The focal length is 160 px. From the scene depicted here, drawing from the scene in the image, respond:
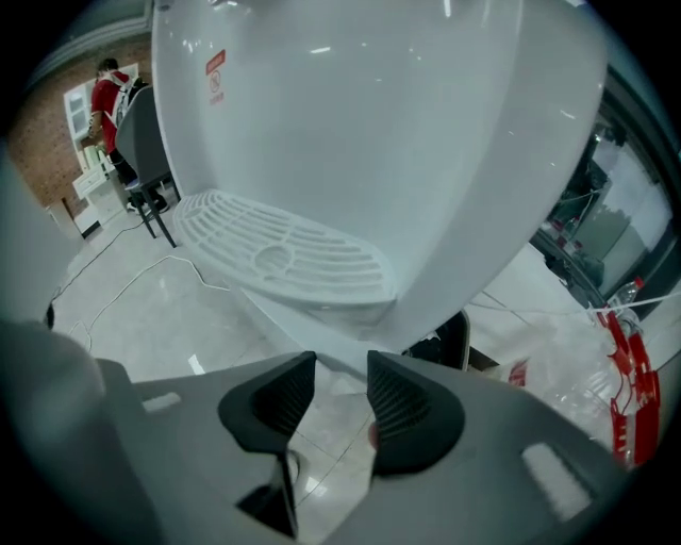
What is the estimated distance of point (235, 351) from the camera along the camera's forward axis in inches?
17.07

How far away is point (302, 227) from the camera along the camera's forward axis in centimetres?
10.8

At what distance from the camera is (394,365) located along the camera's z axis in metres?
0.084

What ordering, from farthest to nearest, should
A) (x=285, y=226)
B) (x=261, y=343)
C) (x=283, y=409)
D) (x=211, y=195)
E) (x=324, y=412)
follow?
(x=261, y=343)
(x=324, y=412)
(x=211, y=195)
(x=285, y=226)
(x=283, y=409)

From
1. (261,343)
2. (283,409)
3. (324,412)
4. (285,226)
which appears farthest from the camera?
(261,343)

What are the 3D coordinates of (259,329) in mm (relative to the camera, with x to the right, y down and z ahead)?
(-269, 194, 492)

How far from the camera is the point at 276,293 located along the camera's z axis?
84mm

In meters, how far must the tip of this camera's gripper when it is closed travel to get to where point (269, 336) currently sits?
0.462

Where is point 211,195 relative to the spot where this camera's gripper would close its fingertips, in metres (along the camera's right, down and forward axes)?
(-0.127, -0.133, 0.026)

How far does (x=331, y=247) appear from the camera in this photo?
0.101 meters

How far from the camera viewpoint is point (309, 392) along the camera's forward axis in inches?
3.83

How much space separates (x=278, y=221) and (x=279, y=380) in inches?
4.01

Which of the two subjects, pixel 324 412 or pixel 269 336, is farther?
pixel 269 336

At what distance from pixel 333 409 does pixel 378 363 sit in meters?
0.420

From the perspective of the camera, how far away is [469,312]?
0.357 m

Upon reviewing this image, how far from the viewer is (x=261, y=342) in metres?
0.466

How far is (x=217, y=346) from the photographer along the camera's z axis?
43.3 centimetres

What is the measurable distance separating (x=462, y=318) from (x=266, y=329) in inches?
22.90

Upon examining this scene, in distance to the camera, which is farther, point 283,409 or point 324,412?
point 324,412

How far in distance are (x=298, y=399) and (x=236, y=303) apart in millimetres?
584

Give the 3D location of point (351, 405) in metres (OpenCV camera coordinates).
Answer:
(0.036, 0.376, 0.375)

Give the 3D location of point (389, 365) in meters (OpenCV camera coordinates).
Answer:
(0.030, 0.056, 0.085)

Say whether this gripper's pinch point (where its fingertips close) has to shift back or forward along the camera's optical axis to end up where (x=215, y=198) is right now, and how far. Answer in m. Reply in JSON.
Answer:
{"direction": "forward", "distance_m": 0.022}

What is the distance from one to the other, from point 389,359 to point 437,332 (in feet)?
1.184

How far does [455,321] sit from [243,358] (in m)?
0.623

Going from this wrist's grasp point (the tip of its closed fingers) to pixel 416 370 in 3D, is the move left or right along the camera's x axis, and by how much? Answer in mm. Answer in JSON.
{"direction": "right", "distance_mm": 48}

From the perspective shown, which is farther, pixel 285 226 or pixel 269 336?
pixel 269 336
